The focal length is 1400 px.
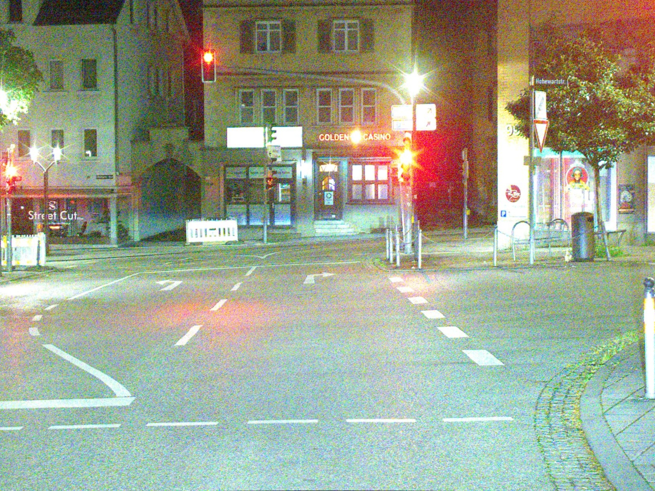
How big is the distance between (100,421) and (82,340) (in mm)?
7327

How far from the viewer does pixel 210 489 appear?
783 cm

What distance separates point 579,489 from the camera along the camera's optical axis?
7.92 meters

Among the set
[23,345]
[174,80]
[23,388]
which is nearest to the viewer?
[23,388]

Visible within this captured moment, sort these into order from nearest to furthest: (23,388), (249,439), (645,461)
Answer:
(645,461), (249,439), (23,388)

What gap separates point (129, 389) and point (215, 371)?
138 cm

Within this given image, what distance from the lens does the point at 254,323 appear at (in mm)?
19727

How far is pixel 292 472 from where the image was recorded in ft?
27.0

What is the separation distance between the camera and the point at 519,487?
7842 millimetres

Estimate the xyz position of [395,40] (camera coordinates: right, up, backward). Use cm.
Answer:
(303, 910, -6271)

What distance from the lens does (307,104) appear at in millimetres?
63334

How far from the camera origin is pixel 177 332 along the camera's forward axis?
61.4 feet

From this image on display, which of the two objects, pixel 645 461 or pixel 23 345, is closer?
pixel 645 461

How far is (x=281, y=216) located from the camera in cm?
6378

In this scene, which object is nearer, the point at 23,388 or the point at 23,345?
the point at 23,388

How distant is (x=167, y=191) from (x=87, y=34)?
8.86 m

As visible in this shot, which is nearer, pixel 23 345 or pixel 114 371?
pixel 114 371

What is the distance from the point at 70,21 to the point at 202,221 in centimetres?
1074

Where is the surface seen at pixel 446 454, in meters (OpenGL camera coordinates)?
(0.75, -1.31, -8.85)

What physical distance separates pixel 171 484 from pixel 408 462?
151 cm

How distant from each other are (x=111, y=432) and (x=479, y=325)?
9.08 m

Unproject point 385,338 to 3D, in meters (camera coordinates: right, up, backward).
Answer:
(0.69, -1.11, -16.87)

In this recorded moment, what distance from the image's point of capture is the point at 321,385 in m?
12.4
